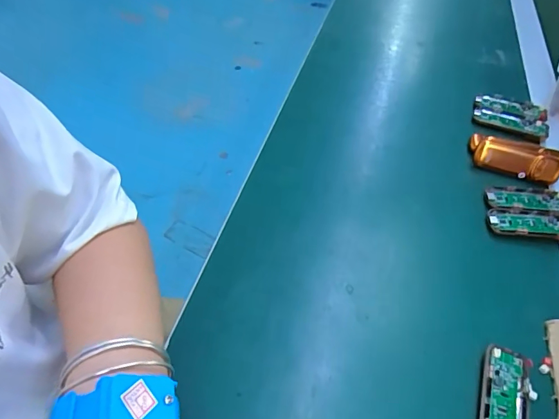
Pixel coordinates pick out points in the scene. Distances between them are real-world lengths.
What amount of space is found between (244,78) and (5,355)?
1.662 m

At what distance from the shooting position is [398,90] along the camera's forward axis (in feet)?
1.667

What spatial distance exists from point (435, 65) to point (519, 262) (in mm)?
314

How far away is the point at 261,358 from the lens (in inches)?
11.27

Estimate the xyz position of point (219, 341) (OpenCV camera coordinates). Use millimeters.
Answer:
(-43, 94, 292)

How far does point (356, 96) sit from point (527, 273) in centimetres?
28.5

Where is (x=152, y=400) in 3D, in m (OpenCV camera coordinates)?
(-0.059, 0.089, 0.190)

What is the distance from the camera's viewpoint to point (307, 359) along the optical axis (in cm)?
28.7

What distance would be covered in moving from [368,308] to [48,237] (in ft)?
0.760

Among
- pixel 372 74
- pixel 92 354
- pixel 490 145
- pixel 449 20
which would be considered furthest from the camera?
pixel 449 20

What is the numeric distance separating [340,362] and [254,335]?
6.5cm

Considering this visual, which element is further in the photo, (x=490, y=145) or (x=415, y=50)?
(x=415, y=50)

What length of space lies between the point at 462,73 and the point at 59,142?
475mm

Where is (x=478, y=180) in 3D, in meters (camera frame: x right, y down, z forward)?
(0.206, -0.030, 0.411)

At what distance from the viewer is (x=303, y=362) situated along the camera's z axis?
28.5 centimetres

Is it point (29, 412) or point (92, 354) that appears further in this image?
point (29, 412)

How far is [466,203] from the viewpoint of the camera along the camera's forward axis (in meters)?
0.386

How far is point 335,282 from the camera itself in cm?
32.4

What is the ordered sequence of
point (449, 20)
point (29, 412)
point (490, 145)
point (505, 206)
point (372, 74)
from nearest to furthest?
1. point (29, 412)
2. point (505, 206)
3. point (490, 145)
4. point (372, 74)
5. point (449, 20)

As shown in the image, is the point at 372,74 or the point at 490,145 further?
the point at 372,74

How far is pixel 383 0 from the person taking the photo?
681 mm

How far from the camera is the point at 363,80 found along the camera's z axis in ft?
1.716

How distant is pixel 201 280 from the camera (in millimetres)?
329
